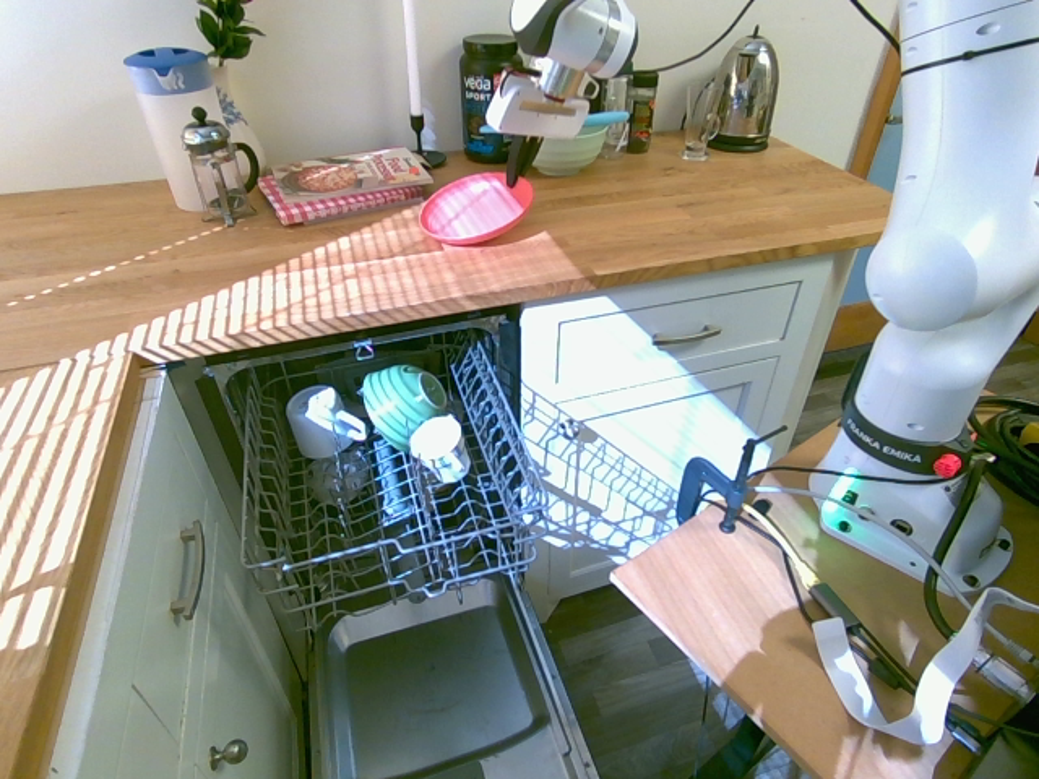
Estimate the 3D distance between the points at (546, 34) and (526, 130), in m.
0.201
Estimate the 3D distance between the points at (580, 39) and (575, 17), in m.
0.028
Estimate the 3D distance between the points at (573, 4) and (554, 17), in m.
0.031
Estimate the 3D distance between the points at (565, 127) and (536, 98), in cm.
10.2
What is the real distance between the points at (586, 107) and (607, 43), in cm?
21.0
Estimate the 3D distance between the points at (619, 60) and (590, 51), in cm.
4.8
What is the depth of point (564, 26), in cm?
82.1
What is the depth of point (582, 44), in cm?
84.9
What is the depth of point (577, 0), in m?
0.777
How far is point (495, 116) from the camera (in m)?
0.969
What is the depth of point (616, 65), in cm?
88.6
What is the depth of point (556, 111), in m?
1.037
